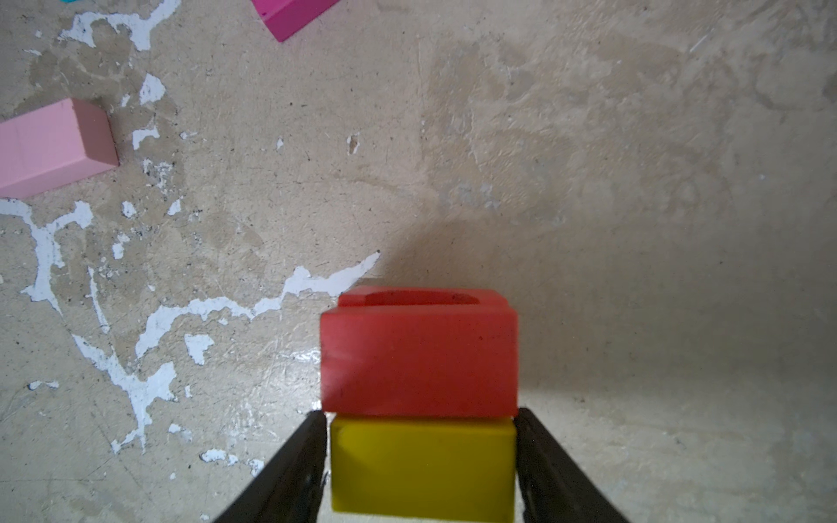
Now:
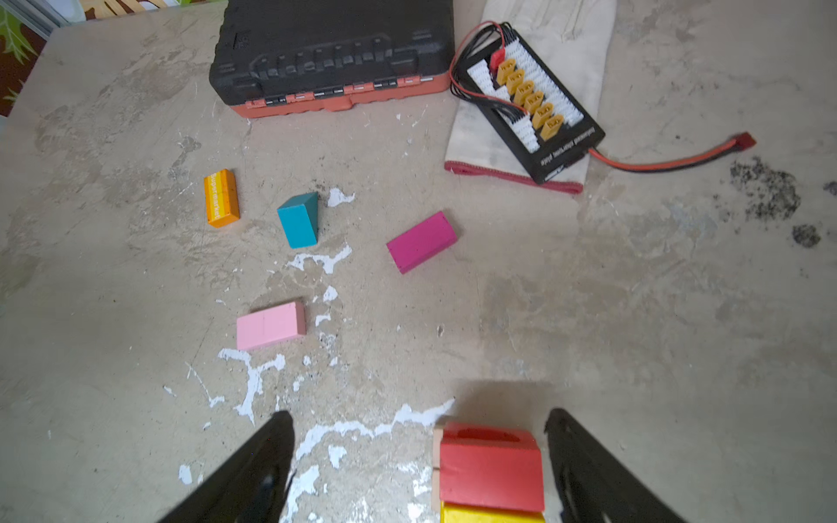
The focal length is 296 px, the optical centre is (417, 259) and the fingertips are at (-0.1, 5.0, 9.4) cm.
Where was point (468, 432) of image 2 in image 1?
[383, 296]
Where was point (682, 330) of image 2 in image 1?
[762, 118]
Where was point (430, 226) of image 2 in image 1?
out of view
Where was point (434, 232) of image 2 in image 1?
out of view
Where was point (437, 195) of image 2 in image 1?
out of view
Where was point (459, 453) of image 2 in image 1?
[357, 330]
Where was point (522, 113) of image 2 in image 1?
out of view
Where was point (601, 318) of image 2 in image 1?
[630, 106]
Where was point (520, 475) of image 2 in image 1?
[474, 358]
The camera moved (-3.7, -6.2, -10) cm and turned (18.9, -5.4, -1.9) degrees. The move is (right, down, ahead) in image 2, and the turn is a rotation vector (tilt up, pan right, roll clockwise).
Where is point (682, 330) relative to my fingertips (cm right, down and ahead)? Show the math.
Same point in image 1: (762, 118)
Lens distortion: small
Without the rotation = (762, 118) rotated by (-18.9, 5.4, 1.9) degrees = (800, 227)
Disparity in x = 800 - 682 = 118 px
Pixels from centre = 800 - 417 = 383 px
Depth = (focal length · move right - pixels from centre · move ahead) / disparity = (296 · (-3.7) - 383 · (-10)) / 118 = (-1095.2 - (-3830)) / 118 = 2734.8 / 118 = 23.2 cm
Right of the camera ≈ 20.9 cm
Down from the camera ≈ 5.2 cm
Offset = (right, down, depth) - fingertips = (20.9, 5.2, 23.2) - (-0.1, 5.0, 9.4) = (21.0, 0.2, 13.8) cm
Would closing now pinch that exact spot? no
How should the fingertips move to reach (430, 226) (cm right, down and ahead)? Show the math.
Same point in image 1: out of view, so can't triangulate
Depth by eye ≈ 27.3 cm
Right of the camera = (x - centre x) · depth / focal length = (430 - 417) · 27.3 / 296 = 1.2 cm
Down from the camera = (y - centre y) · depth / focal length = (226 - 259) · 27.3 / 296 = -3.0 cm
Offset = (right, down, depth) - fingertips = (1.2, -3.0, 27.3) - (-0.1, 5.0, 9.4) = (1.3, -8.0, 17.9) cm
Would closing now pinch that exact spot? no
